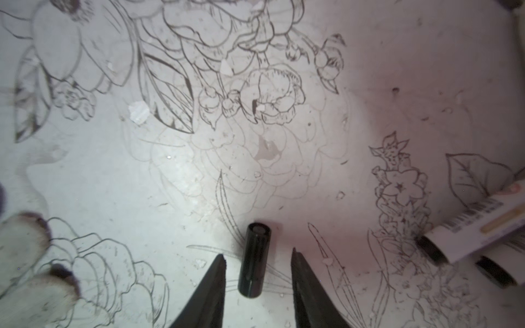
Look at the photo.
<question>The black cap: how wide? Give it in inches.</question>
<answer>The black cap: about 0.5 in.</answer>
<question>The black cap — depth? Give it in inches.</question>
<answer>It's 3.8 in away.</answer>
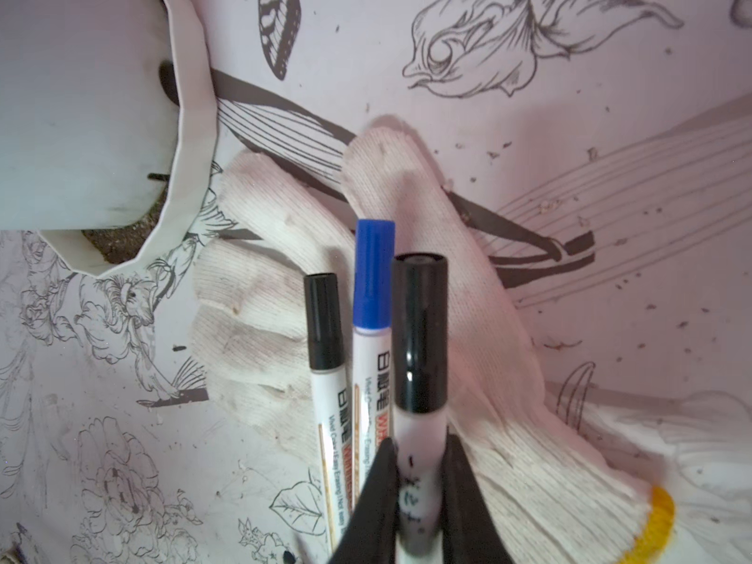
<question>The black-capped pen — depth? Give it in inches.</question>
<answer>It's 2.9 in away.</answer>
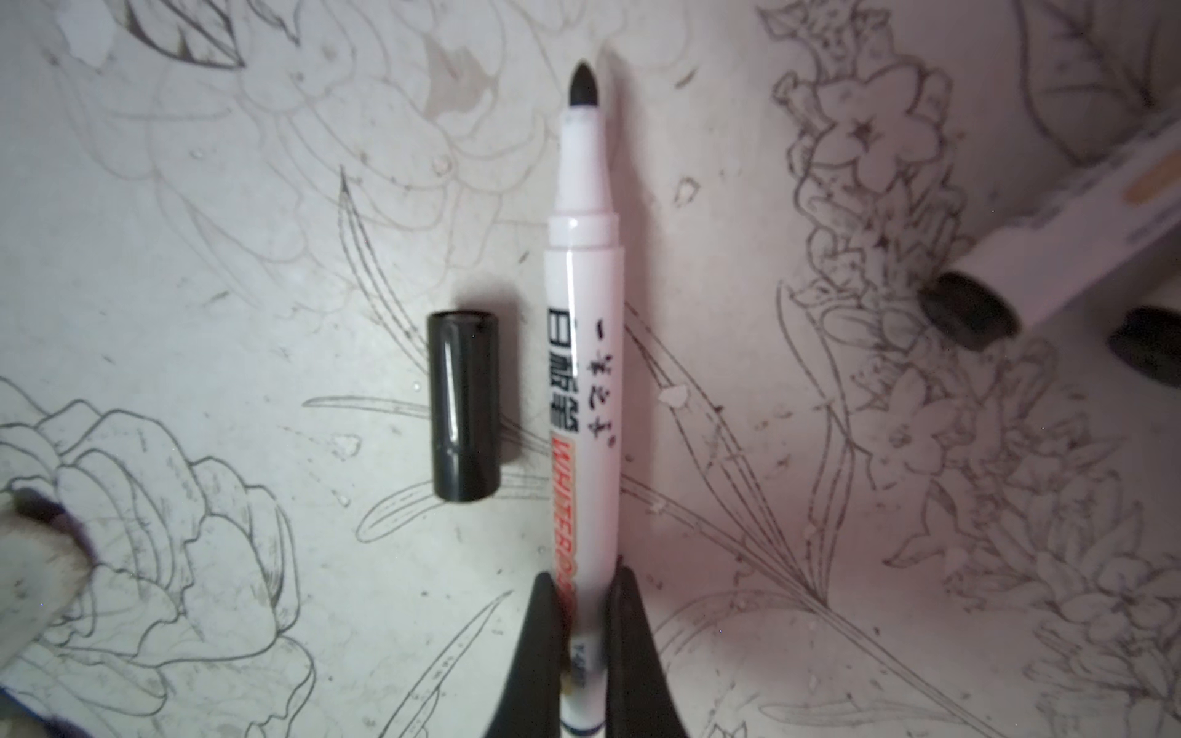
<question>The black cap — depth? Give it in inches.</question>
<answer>It's 3.1 in away.</answer>
